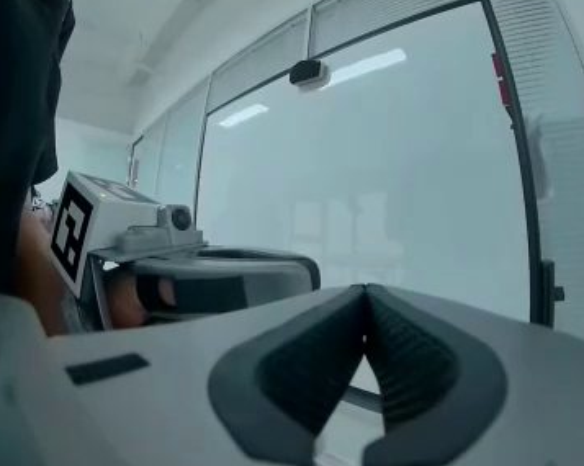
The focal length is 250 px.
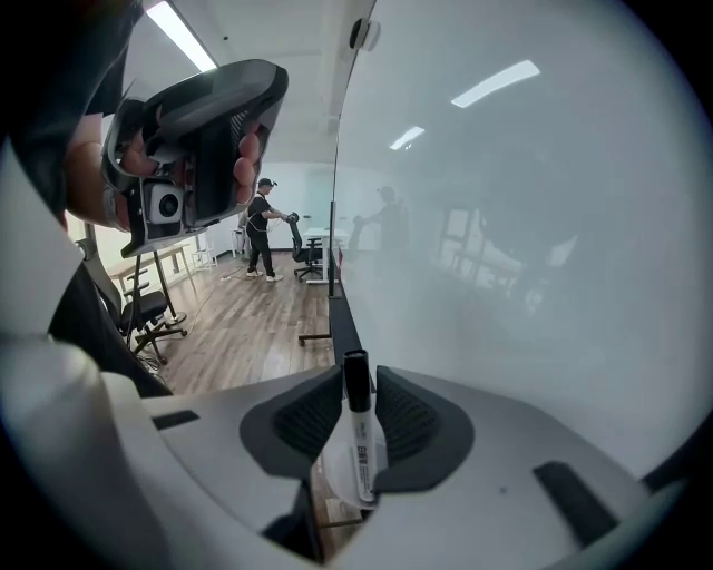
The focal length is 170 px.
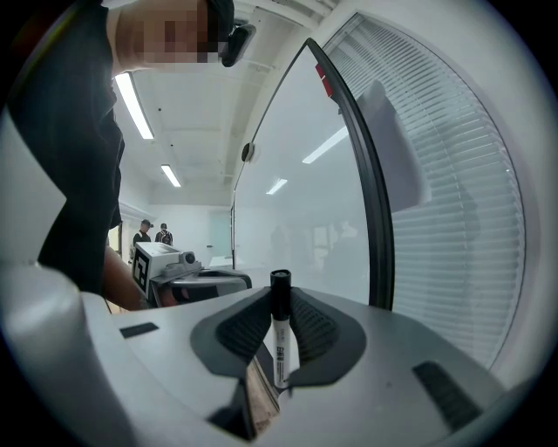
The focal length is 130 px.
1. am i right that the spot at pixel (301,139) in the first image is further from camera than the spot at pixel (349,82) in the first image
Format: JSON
{"estimate": true}
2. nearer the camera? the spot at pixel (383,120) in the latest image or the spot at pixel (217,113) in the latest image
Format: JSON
{"estimate": "spot at pixel (383,120) in the latest image"}
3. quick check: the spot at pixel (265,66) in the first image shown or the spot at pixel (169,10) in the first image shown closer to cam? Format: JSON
{"estimate": "spot at pixel (265,66) in the first image shown"}
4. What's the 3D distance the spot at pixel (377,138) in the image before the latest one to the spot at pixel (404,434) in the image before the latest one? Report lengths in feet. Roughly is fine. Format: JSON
{"estimate_ft": 1}
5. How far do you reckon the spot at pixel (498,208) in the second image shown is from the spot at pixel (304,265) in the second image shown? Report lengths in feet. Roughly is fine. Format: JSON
{"estimate_ft": 12}
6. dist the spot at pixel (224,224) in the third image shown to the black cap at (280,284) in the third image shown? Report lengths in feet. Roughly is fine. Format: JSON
{"estimate_ft": 16}
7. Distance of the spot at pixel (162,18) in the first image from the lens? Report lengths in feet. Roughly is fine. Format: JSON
{"estimate_ft": 7}
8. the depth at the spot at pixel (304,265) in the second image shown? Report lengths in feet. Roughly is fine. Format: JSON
{"estimate_ft": 12}
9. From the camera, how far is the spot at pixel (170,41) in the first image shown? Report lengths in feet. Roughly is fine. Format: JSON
{"estimate_ft": 9}
